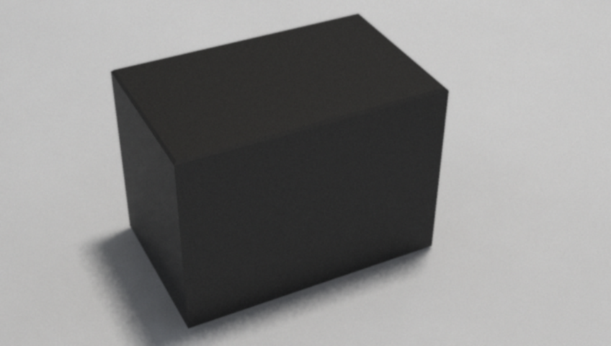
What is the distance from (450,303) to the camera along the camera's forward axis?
278mm

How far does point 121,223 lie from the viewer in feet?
1.002

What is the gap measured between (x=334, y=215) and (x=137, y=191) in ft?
0.185

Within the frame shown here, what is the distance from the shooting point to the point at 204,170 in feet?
0.790

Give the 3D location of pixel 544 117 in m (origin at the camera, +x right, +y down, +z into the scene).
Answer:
(0.086, -0.020, 0.355)

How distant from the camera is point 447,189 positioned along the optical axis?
1.051ft

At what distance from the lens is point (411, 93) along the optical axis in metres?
0.262

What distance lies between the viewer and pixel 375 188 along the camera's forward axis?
272 millimetres

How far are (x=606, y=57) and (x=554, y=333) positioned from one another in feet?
0.524

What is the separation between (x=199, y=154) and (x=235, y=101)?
2.5cm

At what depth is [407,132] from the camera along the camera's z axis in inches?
10.47

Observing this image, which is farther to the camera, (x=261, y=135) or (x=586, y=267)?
(x=586, y=267)

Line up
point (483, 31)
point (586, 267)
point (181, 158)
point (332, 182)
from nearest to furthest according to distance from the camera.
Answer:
point (181, 158) < point (332, 182) < point (586, 267) < point (483, 31)

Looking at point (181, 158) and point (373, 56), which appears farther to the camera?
point (373, 56)

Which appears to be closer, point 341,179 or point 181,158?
point 181,158

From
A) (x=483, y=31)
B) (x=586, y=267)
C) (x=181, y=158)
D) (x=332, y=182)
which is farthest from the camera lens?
(x=483, y=31)

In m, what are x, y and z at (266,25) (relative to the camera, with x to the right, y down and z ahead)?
(-0.016, -0.061, 0.410)

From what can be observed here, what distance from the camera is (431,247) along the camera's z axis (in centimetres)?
29.7

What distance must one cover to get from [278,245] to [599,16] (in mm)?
219

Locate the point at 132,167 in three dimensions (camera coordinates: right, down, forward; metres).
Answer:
(-0.049, -0.002, 0.278)

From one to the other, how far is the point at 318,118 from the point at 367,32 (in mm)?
49

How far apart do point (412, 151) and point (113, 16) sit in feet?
0.627

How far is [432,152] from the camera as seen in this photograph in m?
0.275
